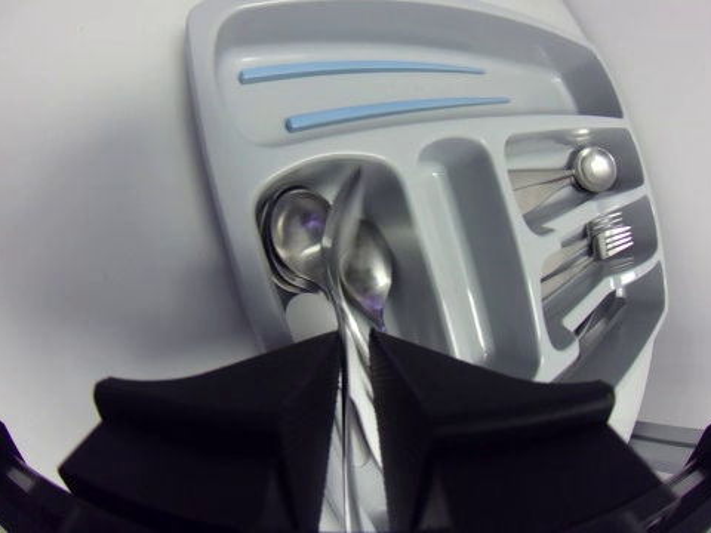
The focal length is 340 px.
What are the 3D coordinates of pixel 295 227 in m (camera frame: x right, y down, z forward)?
(-0.021, -0.014, 0.118)

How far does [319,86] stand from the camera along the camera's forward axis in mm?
156

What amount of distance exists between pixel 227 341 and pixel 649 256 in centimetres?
33.6

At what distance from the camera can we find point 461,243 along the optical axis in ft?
0.555

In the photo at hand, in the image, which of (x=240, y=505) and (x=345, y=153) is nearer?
(x=240, y=505)

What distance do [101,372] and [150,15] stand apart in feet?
0.596

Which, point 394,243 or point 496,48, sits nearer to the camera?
point 394,243

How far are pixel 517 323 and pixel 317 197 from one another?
116 millimetres

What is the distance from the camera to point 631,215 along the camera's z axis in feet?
0.806

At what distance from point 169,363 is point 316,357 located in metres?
0.086

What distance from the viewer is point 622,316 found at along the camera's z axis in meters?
0.259

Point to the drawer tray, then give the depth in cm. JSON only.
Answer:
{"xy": [218, 178], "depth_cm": 10.5}

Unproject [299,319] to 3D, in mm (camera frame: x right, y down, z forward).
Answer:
(-19, 18, 115)

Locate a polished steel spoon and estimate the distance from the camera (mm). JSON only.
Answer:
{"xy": [366, 274], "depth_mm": 131}

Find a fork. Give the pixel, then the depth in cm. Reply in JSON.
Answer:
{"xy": [611, 239], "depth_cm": 25.1}

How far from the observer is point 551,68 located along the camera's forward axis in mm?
248

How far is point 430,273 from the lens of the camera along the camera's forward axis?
130 mm

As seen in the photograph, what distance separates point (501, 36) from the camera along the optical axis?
0.182 metres

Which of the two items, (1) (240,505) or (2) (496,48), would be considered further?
(2) (496,48)

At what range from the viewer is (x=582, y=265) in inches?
9.58
